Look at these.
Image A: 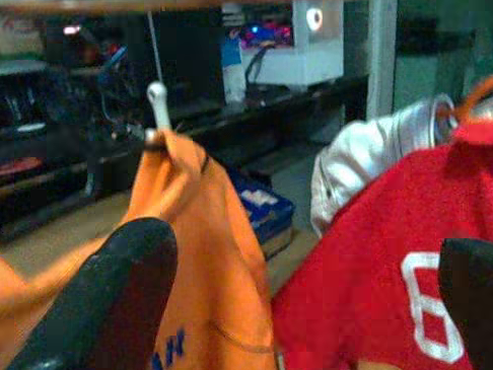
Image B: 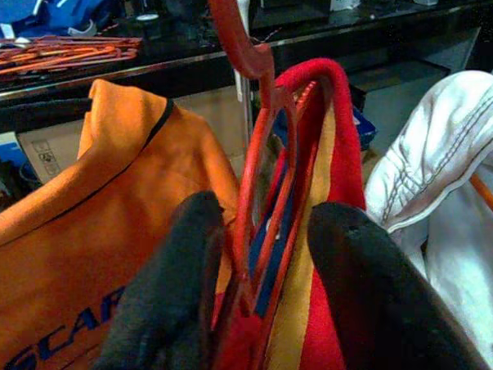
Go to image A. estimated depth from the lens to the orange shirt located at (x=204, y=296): 353 mm
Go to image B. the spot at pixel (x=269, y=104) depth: 103 mm
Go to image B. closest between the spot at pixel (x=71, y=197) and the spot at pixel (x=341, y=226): the spot at pixel (x=341, y=226)
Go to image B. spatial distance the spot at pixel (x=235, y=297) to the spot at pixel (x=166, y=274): 43 mm
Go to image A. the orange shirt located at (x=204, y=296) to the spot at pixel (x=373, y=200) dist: 163 mm
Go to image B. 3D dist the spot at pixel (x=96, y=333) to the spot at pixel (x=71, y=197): 112 mm
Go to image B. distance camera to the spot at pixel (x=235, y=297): 99 mm
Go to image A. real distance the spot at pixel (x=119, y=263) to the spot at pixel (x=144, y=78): 810 mm
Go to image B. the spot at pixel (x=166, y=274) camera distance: 62 mm
